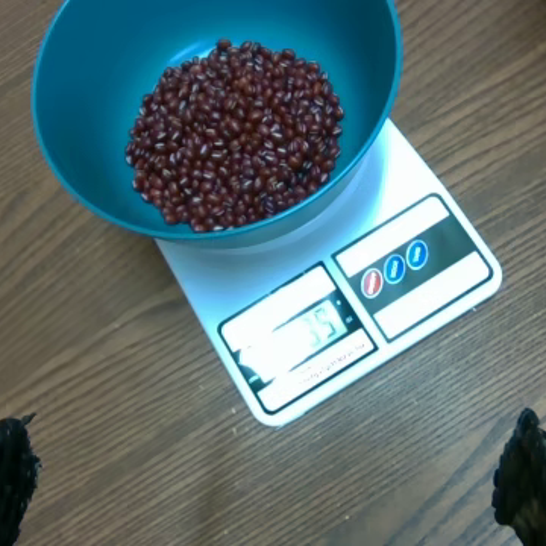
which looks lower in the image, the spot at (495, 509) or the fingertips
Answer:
The spot at (495, 509).
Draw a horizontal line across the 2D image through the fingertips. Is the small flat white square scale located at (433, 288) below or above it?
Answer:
Above.
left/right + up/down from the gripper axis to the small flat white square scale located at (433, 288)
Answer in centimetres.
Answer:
8.4 to the right, then 4.9 down
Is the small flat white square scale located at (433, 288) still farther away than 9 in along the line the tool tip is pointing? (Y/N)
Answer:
N.
